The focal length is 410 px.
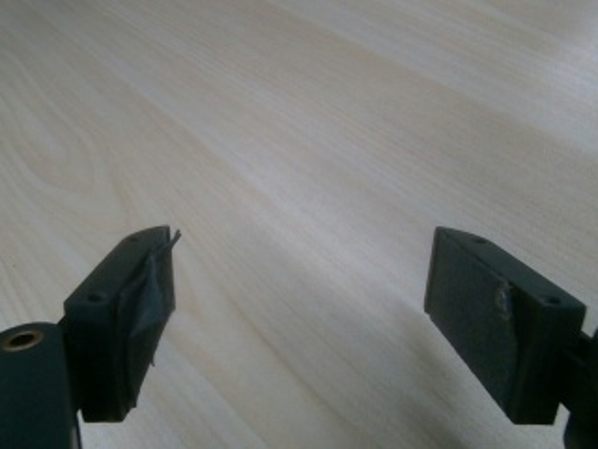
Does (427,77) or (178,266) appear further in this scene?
(427,77)

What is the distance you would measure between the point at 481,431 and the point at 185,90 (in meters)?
0.172

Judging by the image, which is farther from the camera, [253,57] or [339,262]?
[253,57]

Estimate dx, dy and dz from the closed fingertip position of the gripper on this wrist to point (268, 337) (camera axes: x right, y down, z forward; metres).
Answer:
(-0.009, 0.030, 0.018)

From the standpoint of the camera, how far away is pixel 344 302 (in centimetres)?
13.3

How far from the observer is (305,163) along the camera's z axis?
159 mm

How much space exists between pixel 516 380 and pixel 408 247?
6.9cm

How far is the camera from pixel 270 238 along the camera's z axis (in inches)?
5.75

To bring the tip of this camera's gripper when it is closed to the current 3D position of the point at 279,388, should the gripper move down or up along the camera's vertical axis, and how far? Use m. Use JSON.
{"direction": "down", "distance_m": 0.043}

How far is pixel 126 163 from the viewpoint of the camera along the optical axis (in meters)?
0.170

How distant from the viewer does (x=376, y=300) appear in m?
0.132

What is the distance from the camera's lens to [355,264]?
13.8 centimetres

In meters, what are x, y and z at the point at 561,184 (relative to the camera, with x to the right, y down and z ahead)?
(0.087, -0.013, 0.143)

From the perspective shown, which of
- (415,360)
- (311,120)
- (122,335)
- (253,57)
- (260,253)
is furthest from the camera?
(253,57)

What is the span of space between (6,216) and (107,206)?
0.048 m

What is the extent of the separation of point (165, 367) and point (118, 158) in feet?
0.309

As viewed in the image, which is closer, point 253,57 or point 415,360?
point 415,360

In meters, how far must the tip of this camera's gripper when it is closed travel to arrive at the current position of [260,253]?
0.034

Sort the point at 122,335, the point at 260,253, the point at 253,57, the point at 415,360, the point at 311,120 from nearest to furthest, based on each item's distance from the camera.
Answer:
the point at 122,335 < the point at 415,360 < the point at 260,253 < the point at 311,120 < the point at 253,57

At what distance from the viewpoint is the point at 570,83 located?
161mm

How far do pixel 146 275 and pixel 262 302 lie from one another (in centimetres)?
6.5

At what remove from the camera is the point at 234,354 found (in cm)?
12.9

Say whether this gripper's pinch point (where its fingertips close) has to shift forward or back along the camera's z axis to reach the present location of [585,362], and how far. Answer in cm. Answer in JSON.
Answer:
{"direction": "back", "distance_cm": 4.6}

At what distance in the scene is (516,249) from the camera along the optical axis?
0.442 feet

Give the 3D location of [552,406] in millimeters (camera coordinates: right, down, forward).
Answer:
(43, 31, 73)

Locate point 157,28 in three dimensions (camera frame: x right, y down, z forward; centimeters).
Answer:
(-7.5, -10.4, 20.9)

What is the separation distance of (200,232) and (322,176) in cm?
5.0
